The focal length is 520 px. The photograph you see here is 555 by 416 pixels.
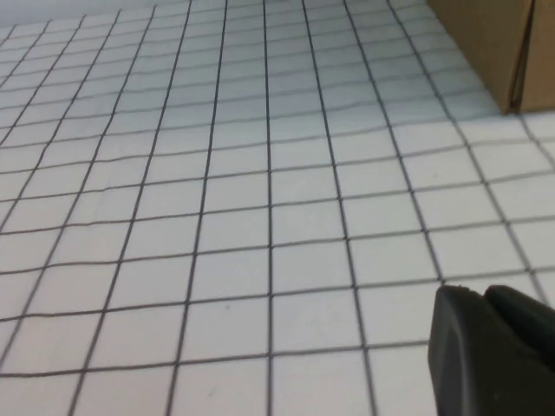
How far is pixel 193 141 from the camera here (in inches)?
17.27

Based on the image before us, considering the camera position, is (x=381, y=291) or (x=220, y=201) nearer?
(x=381, y=291)

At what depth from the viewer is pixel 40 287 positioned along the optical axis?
328mm

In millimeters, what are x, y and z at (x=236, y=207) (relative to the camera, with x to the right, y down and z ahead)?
(-25, -5, 368)

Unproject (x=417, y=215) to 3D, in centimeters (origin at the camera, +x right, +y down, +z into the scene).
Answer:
(9.5, 0.0, 34.3)

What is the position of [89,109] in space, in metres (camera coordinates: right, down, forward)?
(-0.172, -0.100, 0.500)

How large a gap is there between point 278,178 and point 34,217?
179 mm

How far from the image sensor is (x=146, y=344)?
286mm

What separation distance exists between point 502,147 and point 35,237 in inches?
13.30

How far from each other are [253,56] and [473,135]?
0.819 ft

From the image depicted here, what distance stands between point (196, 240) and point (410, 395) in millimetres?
165

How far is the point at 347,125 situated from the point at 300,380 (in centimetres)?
23.6

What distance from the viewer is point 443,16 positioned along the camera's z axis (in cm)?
54.5

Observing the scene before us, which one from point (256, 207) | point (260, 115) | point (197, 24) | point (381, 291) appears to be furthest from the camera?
point (197, 24)

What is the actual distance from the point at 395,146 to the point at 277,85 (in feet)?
0.484

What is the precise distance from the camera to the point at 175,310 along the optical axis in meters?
0.303

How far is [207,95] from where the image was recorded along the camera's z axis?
49.7 centimetres

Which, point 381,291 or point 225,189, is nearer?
point 381,291

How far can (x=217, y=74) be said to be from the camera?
52.7 cm

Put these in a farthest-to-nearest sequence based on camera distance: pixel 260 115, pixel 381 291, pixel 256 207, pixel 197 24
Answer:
pixel 197 24 → pixel 260 115 → pixel 256 207 → pixel 381 291

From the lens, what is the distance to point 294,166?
0.397 metres

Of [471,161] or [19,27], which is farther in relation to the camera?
[19,27]

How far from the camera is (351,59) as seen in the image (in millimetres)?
521
